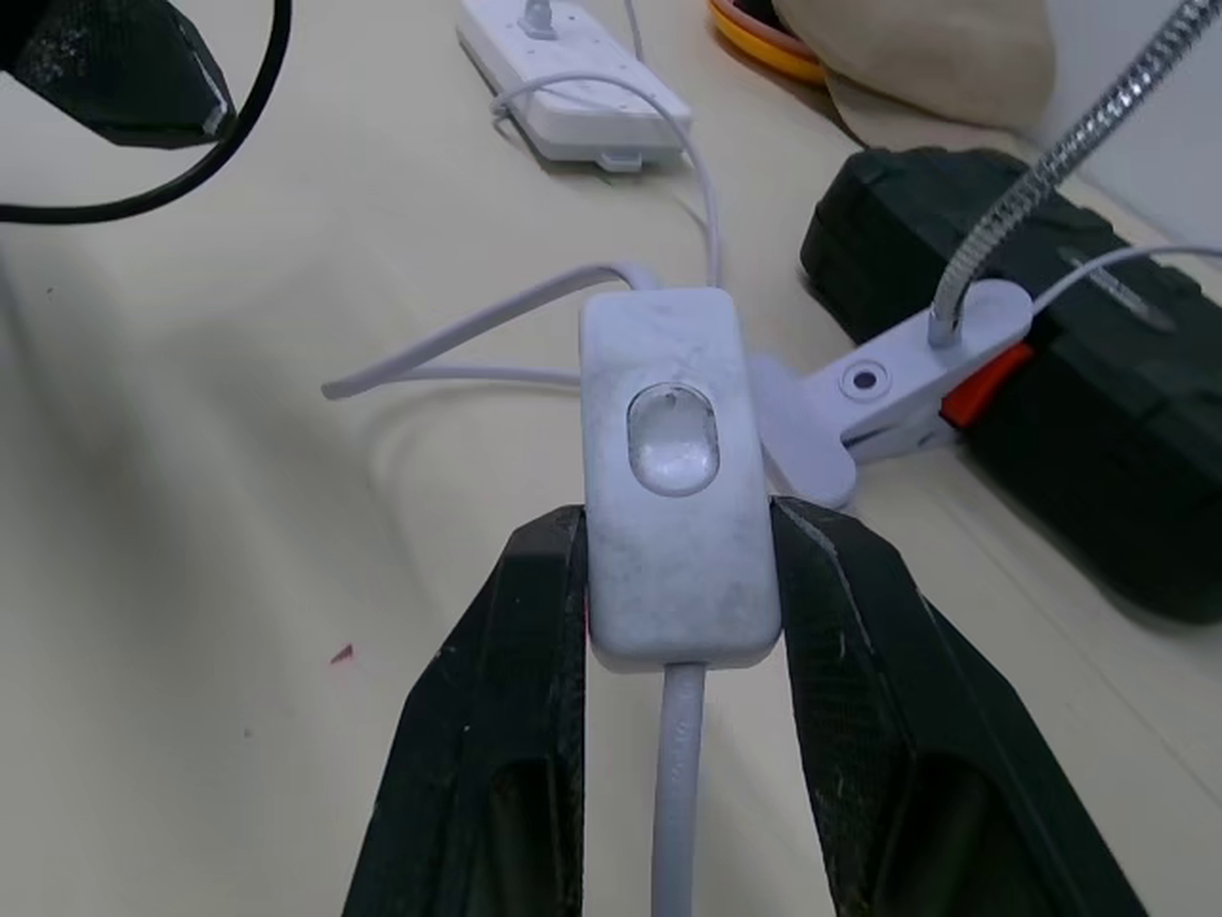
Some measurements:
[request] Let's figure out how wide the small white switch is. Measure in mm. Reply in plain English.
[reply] Roughly 11 millimetres.
